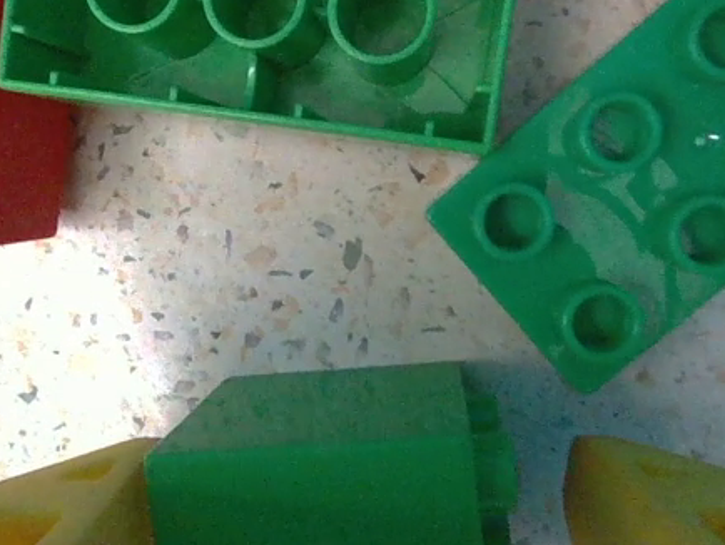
camera-to-spot at pixel (x=440, y=117) distance: 4 inches.
the upturned green brick located at (x=259, y=2) camera distance: 4 inches.
the studded green brick located at (x=675, y=188) z distance from camera: 3 inches.
